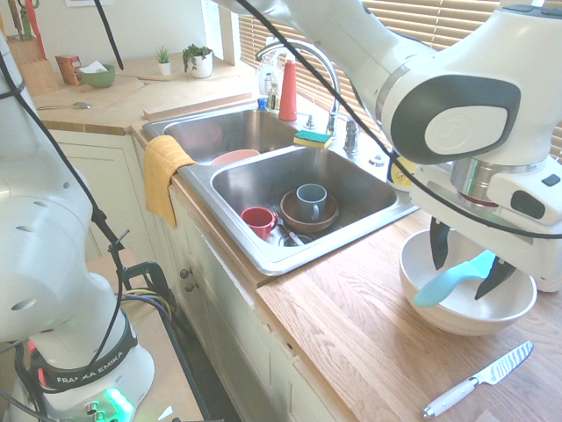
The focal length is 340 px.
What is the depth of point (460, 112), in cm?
28.8
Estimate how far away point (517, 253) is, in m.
0.38
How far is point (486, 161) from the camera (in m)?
0.35
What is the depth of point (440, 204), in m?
0.46
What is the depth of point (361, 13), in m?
0.35
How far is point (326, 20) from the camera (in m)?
0.35
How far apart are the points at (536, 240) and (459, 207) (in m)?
0.09
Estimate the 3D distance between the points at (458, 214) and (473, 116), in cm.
17.9
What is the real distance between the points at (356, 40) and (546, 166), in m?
0.23
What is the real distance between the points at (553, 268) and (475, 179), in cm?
11.6
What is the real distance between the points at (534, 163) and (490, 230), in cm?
9.6
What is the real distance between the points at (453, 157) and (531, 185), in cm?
9.3
